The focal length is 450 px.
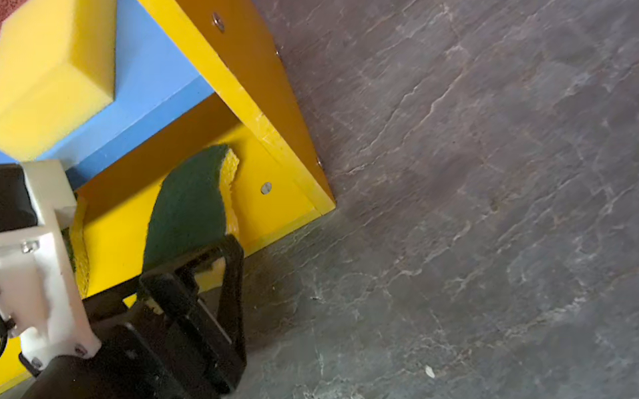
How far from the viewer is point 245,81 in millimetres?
226

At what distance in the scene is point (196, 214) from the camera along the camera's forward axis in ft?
1.03

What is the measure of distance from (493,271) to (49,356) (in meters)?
0.23

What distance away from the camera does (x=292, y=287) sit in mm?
305

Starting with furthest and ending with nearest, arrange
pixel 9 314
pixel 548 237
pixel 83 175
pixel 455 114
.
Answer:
pixel 455 114 → pixel 548 237 → pixel 83 175 → pixel 9 314

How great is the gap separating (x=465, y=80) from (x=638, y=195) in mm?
121

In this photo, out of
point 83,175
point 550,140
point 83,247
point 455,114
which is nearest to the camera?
point 83,175

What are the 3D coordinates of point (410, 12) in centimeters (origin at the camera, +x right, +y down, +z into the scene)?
(6.8, -13.6, 37.1)

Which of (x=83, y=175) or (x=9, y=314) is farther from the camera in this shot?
(x=83, y=175)

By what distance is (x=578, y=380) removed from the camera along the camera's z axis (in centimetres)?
22.4

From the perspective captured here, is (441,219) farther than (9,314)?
Yes

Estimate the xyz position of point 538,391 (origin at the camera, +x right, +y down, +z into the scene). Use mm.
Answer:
(103, 87, 228)

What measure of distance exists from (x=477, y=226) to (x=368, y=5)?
211 mm

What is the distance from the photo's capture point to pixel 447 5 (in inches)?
14.13

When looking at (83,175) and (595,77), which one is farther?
(595,77)

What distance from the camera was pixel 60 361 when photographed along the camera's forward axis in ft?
0.61

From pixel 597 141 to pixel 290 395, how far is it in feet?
0.72

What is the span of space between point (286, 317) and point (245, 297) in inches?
1.46

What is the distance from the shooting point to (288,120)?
297mm

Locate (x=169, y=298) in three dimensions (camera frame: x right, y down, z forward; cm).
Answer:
(-7.1, 4.4, 20.3)

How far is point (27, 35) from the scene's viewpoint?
0.787 ft

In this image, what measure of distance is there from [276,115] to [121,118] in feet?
0.29

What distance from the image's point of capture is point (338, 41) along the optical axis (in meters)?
0.39
